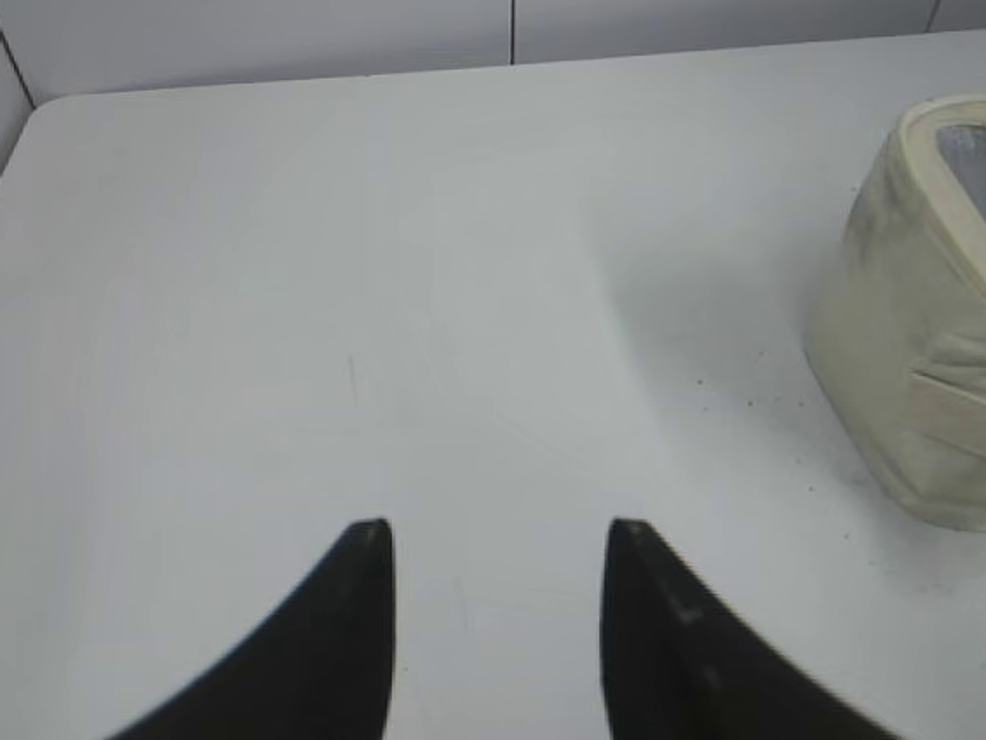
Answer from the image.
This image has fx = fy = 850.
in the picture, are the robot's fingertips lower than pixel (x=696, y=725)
no
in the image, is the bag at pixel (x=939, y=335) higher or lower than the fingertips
higher
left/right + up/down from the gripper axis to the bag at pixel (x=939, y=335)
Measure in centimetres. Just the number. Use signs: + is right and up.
(18, -4)
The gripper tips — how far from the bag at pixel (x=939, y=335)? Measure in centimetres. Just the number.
28
